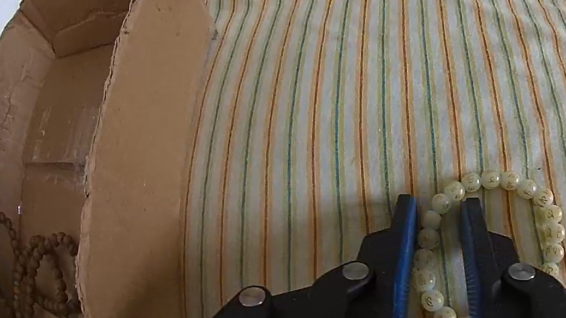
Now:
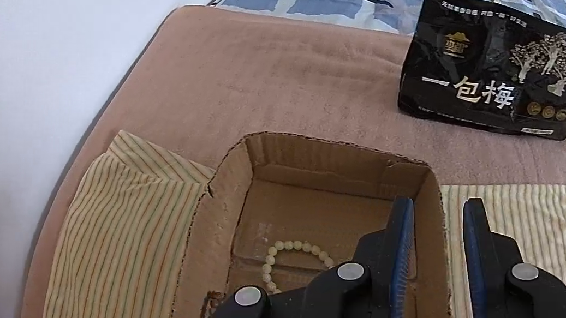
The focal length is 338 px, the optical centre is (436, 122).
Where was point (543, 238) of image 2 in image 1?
[480, 58]
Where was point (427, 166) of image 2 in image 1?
out of view
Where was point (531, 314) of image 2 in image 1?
on the gripper
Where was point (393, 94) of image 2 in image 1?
out of view
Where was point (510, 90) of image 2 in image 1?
out of view
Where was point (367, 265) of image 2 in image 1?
on the gripper
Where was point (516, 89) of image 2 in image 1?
out of view
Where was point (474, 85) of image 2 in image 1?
out of view
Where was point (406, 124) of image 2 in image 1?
out of view
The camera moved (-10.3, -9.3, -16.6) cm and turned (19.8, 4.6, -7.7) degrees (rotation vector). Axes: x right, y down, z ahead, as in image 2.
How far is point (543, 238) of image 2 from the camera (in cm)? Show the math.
In image 1: (480, 58)
Lens distortion: too large to triangulate
Depth by eye ≈ 31.8 cm
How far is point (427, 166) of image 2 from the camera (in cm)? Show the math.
In image 1: out of view, so can't triangulate
Depth by eye ≈ 26.9 cm
